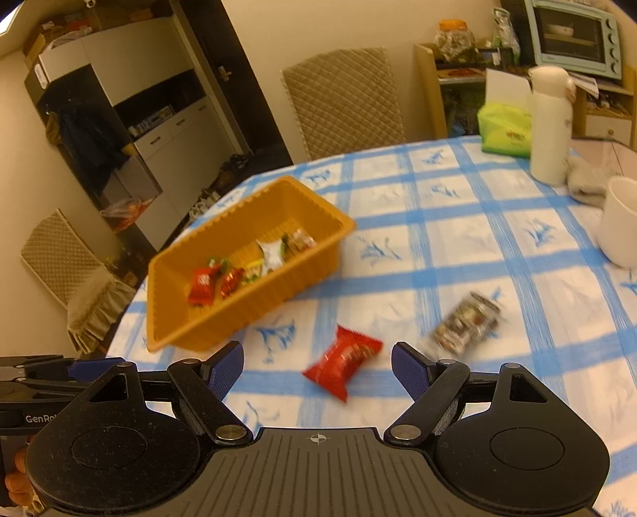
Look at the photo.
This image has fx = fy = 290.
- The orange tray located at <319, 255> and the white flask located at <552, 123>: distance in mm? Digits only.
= 383
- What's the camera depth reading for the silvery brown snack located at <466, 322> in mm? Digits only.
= 241
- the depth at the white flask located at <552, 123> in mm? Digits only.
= 280
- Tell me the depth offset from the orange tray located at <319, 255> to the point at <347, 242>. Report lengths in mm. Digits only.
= 73
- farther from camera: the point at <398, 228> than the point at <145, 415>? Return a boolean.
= true
